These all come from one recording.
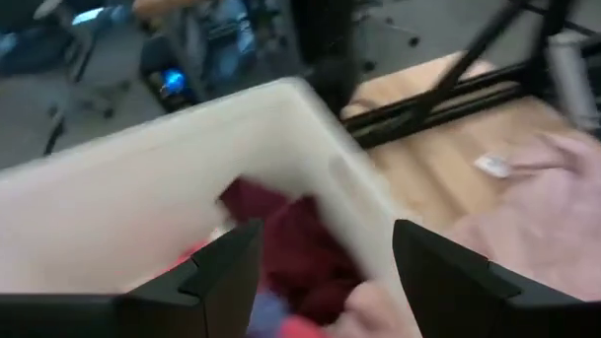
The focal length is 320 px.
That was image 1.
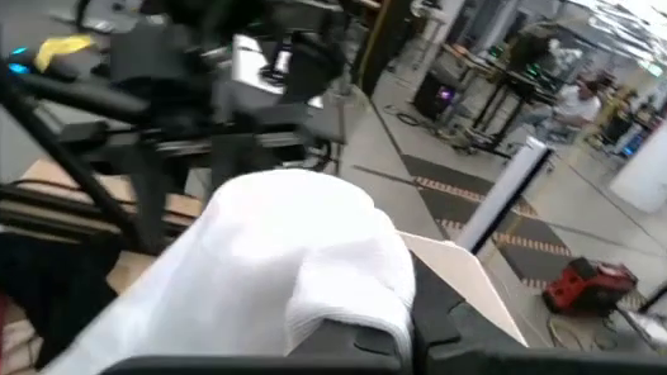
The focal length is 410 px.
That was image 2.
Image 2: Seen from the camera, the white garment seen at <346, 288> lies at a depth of eighty millimetres.
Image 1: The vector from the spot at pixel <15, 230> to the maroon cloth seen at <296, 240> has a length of two hundred ninety-nine millimetres.
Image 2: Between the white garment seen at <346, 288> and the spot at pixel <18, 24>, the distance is three thousand six hundred seventy-one millimetres.
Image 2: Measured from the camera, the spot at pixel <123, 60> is two hundred sixty-four millimetres away.
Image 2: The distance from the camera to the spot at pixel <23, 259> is five hundred eleven millimetres.
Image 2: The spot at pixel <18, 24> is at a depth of two thousand eight hundred thirty-seven millimetres.
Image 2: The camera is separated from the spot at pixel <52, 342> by four hundred sixty-five millimetres.
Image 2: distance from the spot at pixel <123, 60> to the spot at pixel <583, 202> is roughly five thousand three hundred ninety-nine millimetres
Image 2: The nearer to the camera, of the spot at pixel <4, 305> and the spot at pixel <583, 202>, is the spot at pixel <4, 305>.
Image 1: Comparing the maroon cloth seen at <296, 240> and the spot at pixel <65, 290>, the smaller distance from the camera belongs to the maroon cloth seen at <296, 240>.
